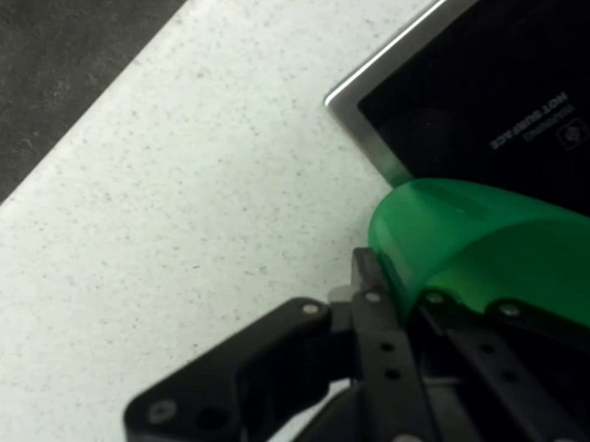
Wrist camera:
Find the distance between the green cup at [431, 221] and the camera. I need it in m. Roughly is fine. About 0.15 meters.
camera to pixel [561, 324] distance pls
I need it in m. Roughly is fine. About 0.11 meters.
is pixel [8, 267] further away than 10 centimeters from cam Yes.
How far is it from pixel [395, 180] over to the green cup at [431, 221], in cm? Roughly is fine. About 6 centimeters.
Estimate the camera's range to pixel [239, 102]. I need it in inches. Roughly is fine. About 8 inches.
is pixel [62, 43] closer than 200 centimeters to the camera Yes.
